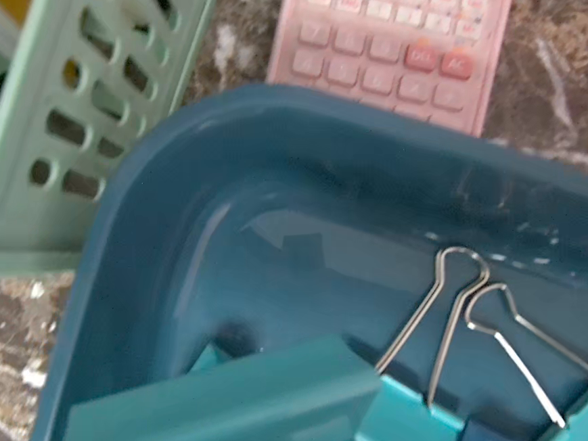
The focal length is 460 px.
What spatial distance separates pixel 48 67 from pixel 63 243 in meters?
0.049

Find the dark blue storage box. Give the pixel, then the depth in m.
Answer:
(270,151), 0.151 m

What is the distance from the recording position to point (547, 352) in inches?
6.93

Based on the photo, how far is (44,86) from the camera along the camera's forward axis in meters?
0.105

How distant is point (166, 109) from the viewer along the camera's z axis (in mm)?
177

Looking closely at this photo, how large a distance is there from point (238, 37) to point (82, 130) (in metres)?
0.077

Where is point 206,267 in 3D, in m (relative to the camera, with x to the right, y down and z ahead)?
(-0.035, 0.018, 0.178)

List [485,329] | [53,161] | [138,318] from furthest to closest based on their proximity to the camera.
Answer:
[485,329] > [138,318] > [53,161]

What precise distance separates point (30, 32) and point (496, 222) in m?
0.143

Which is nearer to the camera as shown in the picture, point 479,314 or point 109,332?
point 109,332

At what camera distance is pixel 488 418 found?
0.175 m

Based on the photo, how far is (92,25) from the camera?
0.123 meters

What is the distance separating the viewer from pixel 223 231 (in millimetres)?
179

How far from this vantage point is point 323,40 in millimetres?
170

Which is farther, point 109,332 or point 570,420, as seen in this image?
point 570,420

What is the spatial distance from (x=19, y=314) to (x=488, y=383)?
0.191 m

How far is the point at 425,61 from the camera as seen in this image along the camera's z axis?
0.169 meters

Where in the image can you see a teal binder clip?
(214, 439)

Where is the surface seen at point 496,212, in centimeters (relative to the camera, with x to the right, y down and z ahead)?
(6.4, -0.2, 14.8)
